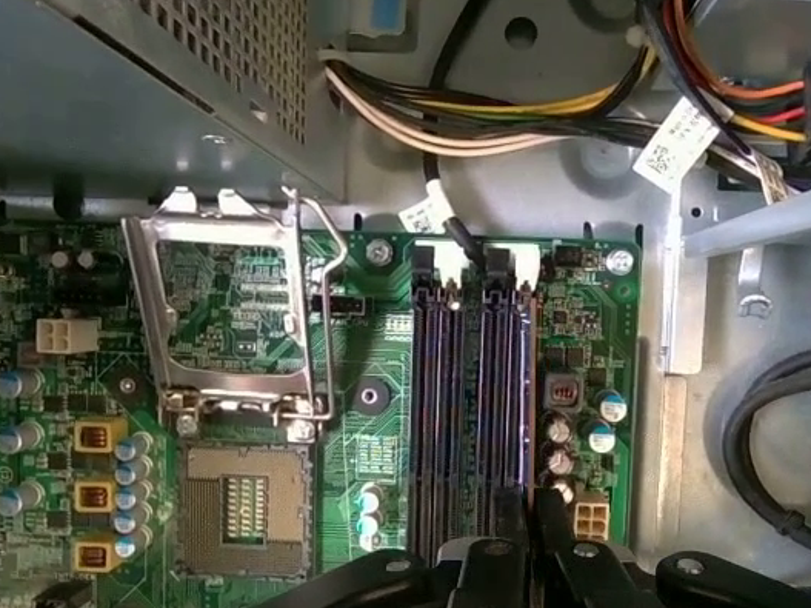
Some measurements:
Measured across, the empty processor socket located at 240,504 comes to 3.9 cm.
